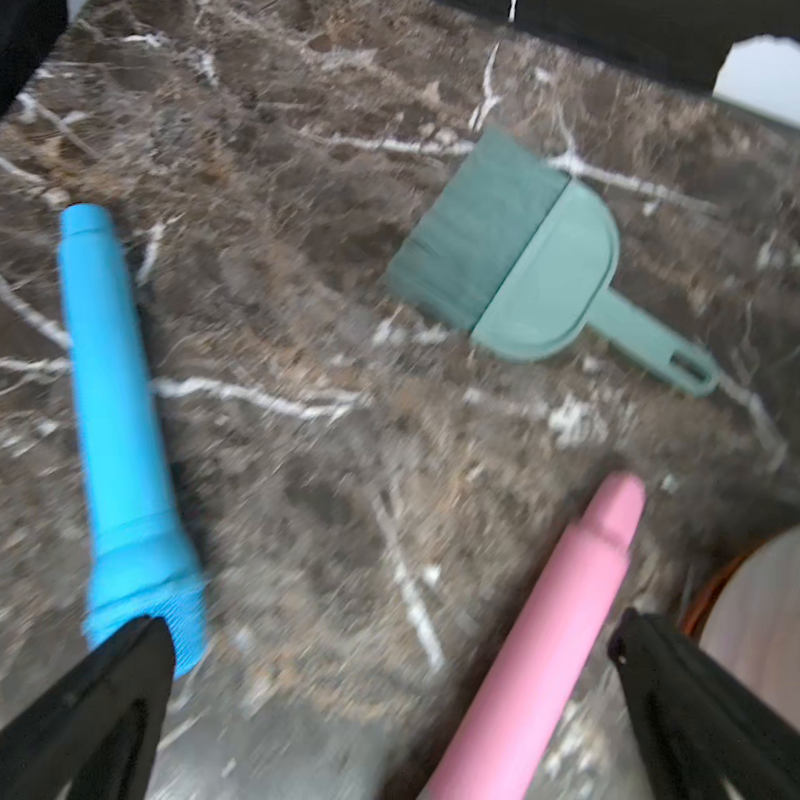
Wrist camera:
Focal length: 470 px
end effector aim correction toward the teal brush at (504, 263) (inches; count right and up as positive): [2.7, 0.5]
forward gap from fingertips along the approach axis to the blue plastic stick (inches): 3.2
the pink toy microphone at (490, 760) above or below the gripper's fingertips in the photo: below
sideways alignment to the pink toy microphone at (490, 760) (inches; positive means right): 1.6
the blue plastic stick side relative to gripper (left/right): left
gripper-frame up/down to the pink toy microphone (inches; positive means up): -5.6
